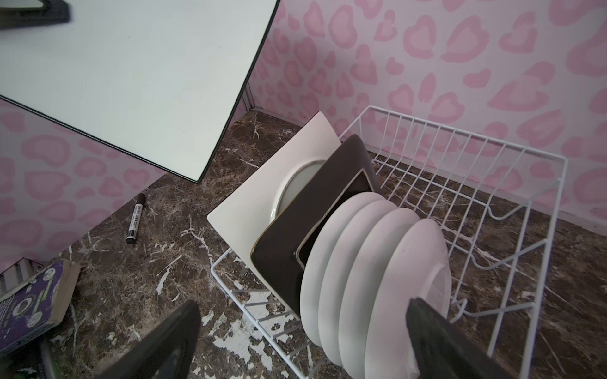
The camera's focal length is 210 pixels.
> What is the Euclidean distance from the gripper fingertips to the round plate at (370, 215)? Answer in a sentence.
The distance separating the round plate at (370, 215) from the fingertips is 167 millimeters.
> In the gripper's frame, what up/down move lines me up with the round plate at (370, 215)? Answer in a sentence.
For the arm to point straight at the round plate at (370, 215), its up/down shift in the gripper's own frame is 44 millimeters down.
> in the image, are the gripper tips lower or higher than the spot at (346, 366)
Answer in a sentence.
The gripper tips are higher in the image.
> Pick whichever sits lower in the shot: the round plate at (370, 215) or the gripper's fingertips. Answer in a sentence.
In the shot, the gripper's fingertips appear lower than the round plate at (370, 215).
